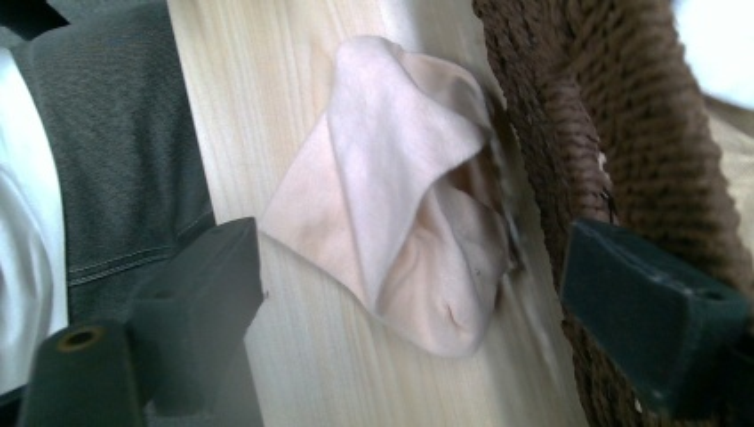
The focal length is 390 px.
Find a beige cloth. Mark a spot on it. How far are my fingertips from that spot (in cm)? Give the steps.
Where the fingertips would meet: at (407, 235), depth ≈ 11.2 cm
Beige cloth: at (383, 209), depth ≈ 14.6 cm
Ahead = object depth − fingertip depth = 14.6 − 11.2 = 3.4 cm
Right of the fingertips ≈ -0.6 cm
Down from the fingertips ≈ -0.8 cm
Total distance = √(ahead² + right² + down²) = √(3.4² + (-0.6)² + (-0.8)²) = 3.5 cm
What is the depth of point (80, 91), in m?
0.268
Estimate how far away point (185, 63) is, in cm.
20.2
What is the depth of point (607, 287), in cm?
7.6
